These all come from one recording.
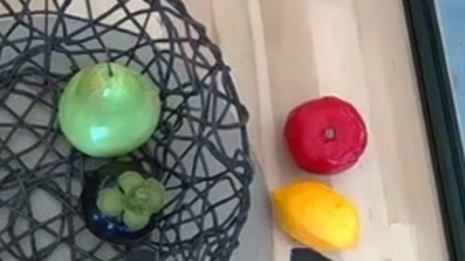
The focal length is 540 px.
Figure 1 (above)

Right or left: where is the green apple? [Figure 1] left
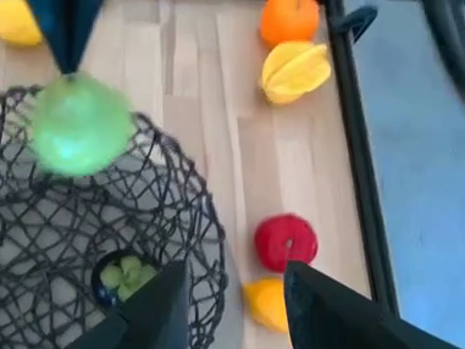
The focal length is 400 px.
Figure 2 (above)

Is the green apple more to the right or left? left
